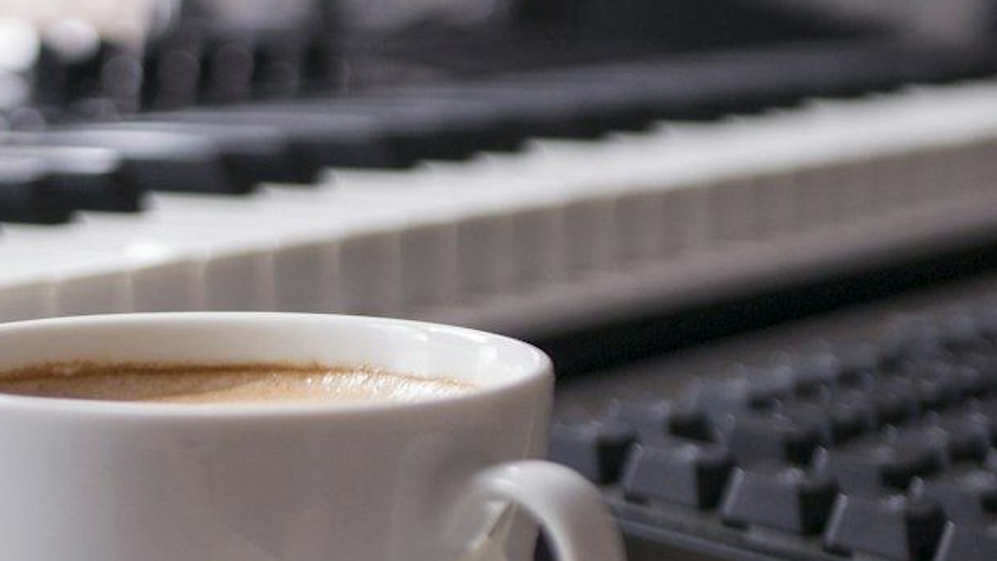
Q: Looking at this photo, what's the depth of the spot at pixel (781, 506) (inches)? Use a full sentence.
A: The spot at pixel (781, 506) is at a depth of 24.8 in.
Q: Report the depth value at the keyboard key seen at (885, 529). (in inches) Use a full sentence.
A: The picture puts the keyboard key seen at (885, 529) at a depth of 24.4 in.
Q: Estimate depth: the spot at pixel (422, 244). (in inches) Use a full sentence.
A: Relative to the camera, the spot at pixel (422, 244) sits at a depth of 30.2 in.
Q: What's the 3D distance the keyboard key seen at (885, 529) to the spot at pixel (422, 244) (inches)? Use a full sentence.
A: Between the keyboard key seen at (885, 529) and the spot at pixel (422, 244), the distance is 6.7 in.
